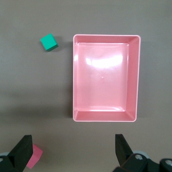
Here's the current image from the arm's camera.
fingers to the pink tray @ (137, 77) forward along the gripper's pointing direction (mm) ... 371
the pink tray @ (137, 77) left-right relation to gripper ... right
